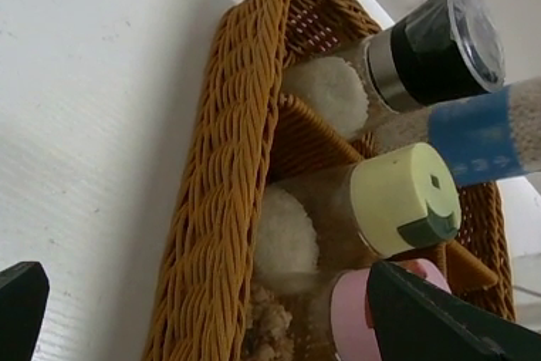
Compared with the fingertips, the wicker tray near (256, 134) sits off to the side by 0.8 inches to the right.
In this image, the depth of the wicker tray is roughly 10.1 inches.
